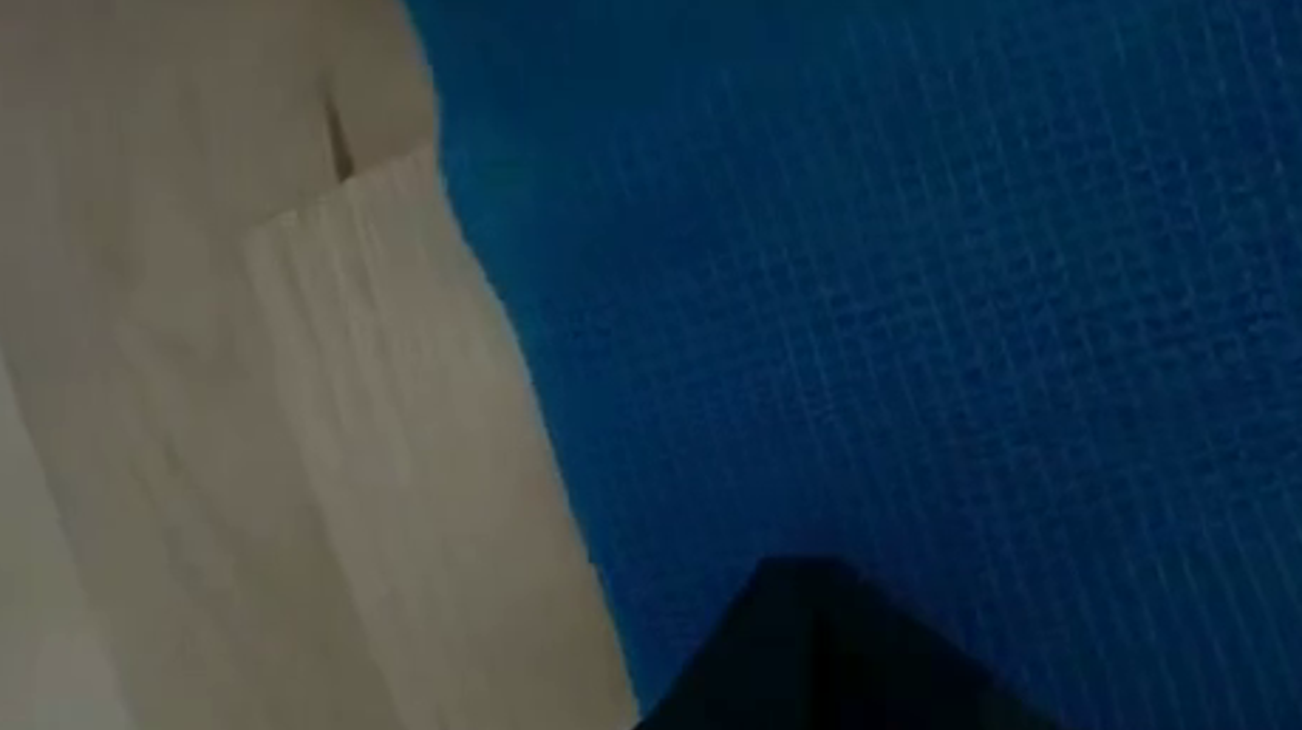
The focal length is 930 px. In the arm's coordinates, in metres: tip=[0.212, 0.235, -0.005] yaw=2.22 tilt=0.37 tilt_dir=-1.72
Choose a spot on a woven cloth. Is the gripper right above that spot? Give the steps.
Woven cloth: pixel (1017, 298)
Going straight down, the gripper lands at: (806, 600)
Error right in the image ≈ 0.023 m
Error up in the image ≈ 0.035 m
Image right, in the arm's axes = (cos(yaw), sin(yaw)) = (cos(2.22), sin(2.22)) = (-0.605, 0.797)
Image up, in the arm's axes = (-sin(yaw), cos(yaw)) = (-0.797, -0.605)
Move = error right · image right + error up · image up = 0.023 · (-0.605, 0.797) + 0.035 · (-0.797, -0.605) = (-0.042, -0.003) m
Goal = tip + move = (0.212, 0.235) + (-0.042, -0.003) = (0.170, 0.232) m
Distance to move = √((-0.042)² + (-0.003)²) = 0.042 m
Lined up (within 0.02 m)? 0.042 ≥ 0.02, so no
